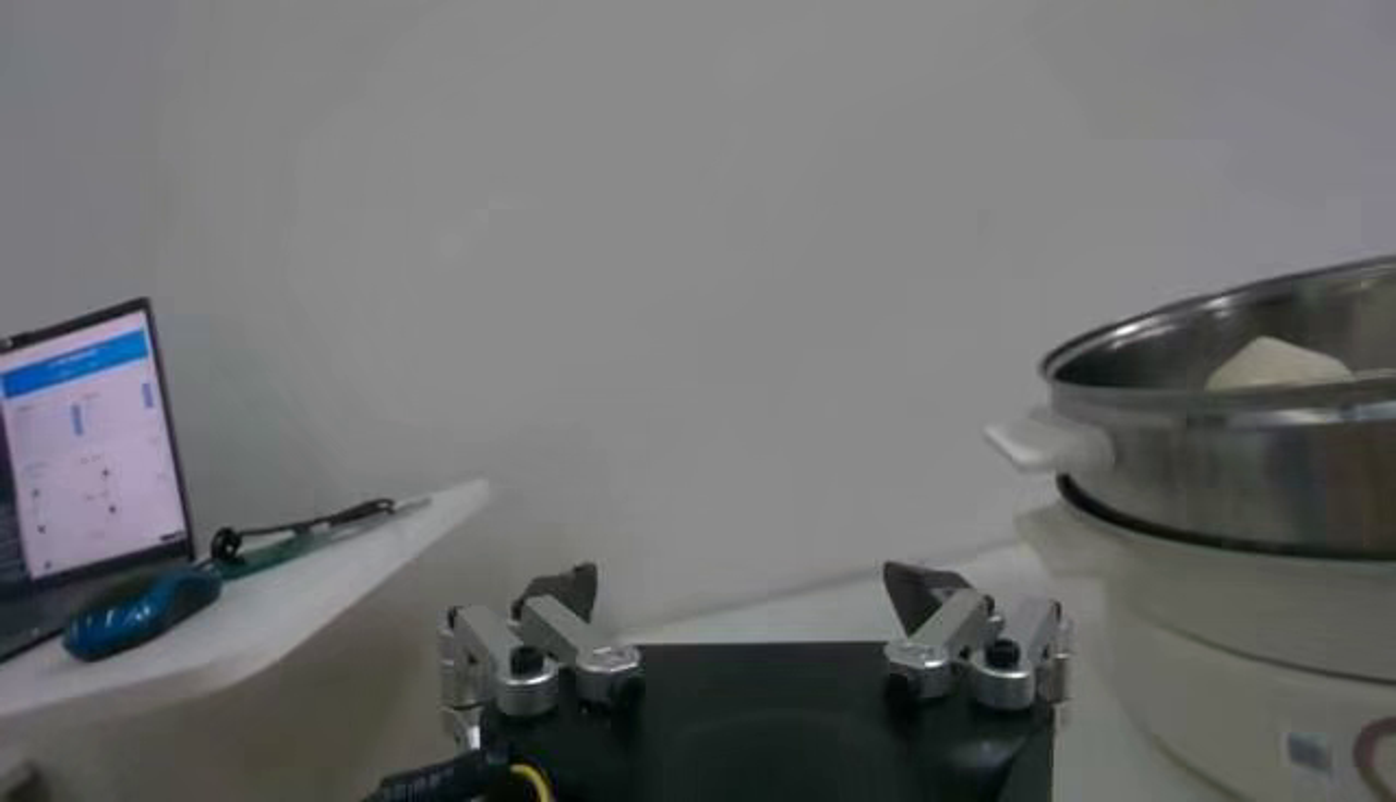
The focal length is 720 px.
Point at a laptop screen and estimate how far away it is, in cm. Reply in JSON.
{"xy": [83, 450], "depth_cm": 67.7}
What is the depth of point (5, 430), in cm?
69.2
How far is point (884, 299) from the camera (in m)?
0.701
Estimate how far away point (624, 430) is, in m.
0.760
